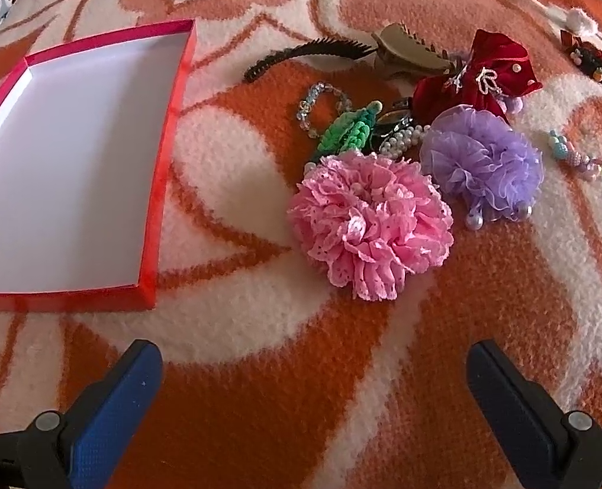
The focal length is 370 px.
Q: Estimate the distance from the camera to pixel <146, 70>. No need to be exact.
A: about 281 mm
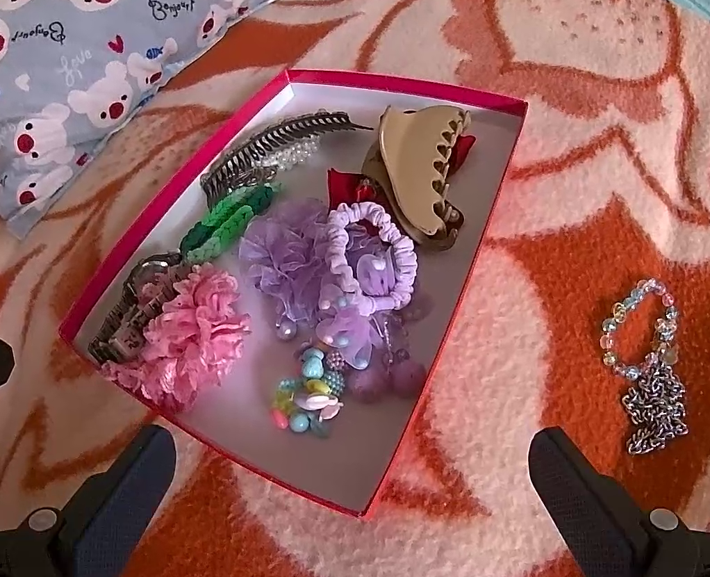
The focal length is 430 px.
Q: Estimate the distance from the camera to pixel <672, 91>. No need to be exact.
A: about 284 mm
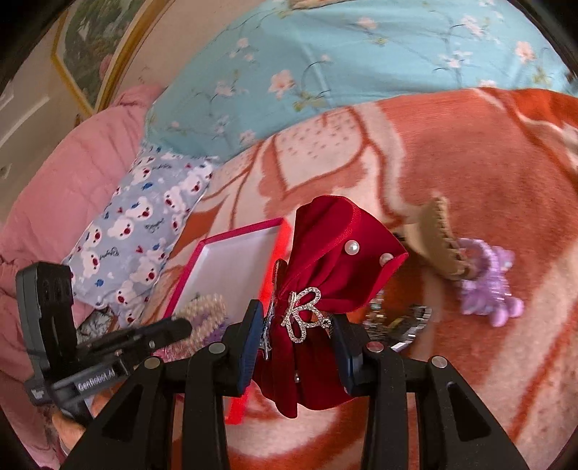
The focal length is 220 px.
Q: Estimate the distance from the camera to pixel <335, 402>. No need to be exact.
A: about 85 mm
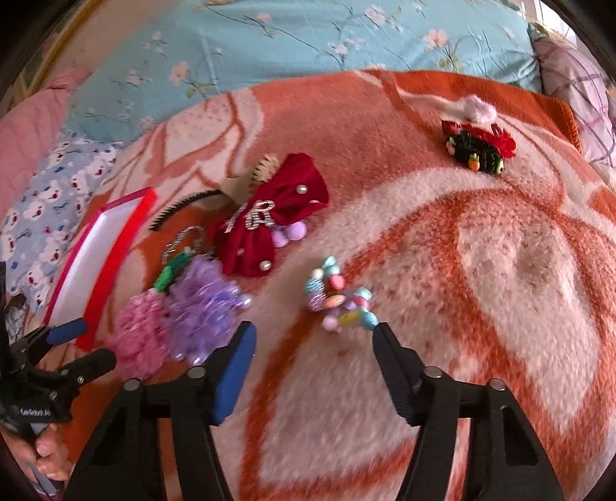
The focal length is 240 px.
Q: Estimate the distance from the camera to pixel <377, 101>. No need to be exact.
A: about 319 mm
